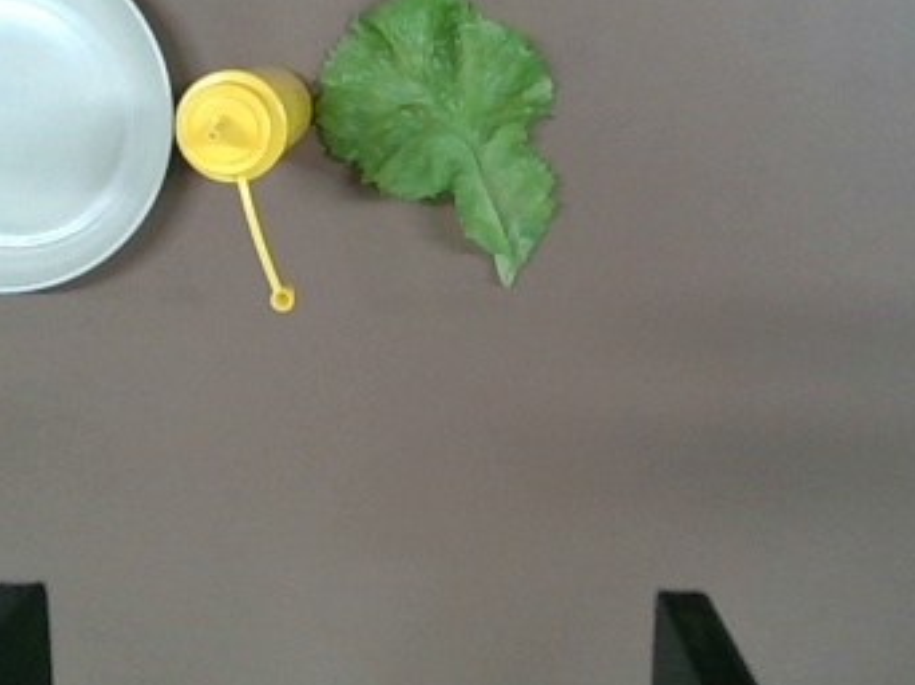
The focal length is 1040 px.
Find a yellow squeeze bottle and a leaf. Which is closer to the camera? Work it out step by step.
Yellow squeeze bottle: at (242, 119), depth ~ 42.6 cm
Leaf: at (432, 97), depth ~ 56.7 cm
Compare the depths: 42.6 < 56.7
Answer: yellow squeeze bottle
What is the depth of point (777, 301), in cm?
60.4
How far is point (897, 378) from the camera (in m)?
0.614
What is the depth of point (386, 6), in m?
0.560
